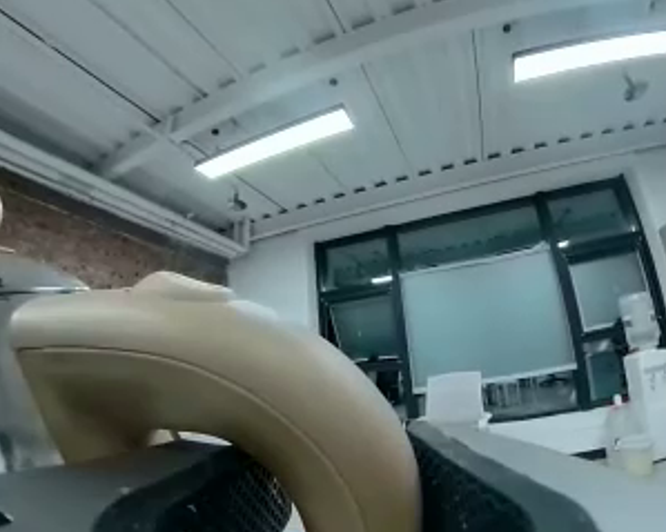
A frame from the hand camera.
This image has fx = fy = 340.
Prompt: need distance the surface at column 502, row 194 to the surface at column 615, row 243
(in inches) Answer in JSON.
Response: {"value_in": 49.0}

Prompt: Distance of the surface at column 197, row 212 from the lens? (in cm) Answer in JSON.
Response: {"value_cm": 370.1}

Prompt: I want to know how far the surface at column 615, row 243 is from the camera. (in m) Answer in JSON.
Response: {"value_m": 2.716}

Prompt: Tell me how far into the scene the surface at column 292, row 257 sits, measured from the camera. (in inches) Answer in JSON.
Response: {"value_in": 152.7}

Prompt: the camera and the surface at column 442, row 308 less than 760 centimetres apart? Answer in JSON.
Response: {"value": true}

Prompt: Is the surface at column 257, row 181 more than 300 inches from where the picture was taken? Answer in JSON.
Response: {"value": false}

